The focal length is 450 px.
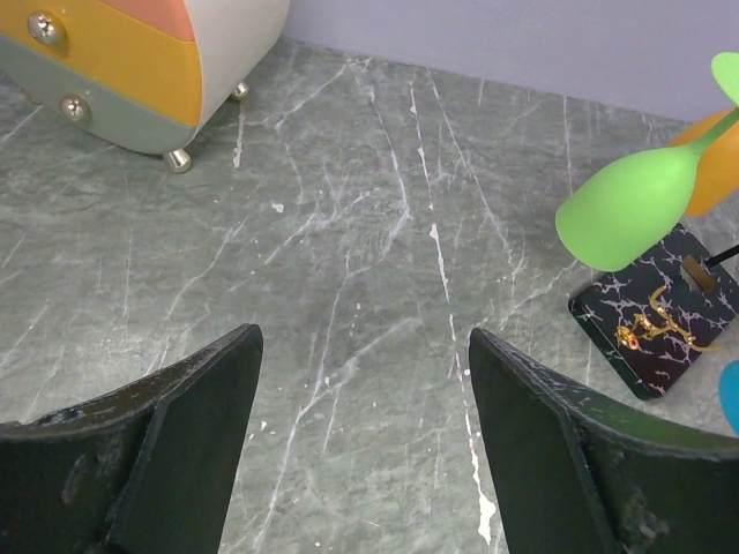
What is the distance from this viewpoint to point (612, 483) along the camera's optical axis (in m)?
0.071

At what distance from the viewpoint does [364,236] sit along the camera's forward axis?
1.618 ft

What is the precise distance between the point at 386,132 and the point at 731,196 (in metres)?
0.599

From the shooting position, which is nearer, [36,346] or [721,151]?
[36,346]

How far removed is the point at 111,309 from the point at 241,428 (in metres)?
0.309

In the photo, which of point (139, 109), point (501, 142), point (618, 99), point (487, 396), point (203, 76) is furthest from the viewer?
point (618, 99)

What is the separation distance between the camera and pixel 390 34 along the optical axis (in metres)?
0.607

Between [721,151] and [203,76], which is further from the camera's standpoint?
[721,151]

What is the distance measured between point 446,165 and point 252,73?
266 millimetres

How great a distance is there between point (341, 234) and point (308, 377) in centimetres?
15.9

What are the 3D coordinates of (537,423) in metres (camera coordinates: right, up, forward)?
(0.037, -0.031, 0.098)

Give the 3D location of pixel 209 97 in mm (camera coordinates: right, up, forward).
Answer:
(-129, 148, 365)

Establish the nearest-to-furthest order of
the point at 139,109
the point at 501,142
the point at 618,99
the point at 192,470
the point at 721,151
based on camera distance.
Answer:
the point at 192,470, the point at 139,109, the point at 721,151, the point at 501,142, the point at 618,99

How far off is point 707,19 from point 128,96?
0.746 m

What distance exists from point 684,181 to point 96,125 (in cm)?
50.3

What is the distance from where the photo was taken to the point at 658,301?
1.807 ft

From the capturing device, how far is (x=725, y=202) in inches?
28.50

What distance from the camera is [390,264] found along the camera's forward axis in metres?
0.487

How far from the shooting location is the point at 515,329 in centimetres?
49.7

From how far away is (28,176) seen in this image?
16.36 inches

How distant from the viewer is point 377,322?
1.486 ft

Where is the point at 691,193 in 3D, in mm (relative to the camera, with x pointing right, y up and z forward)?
(250, 67, 346)

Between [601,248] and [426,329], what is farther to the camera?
[426,329]
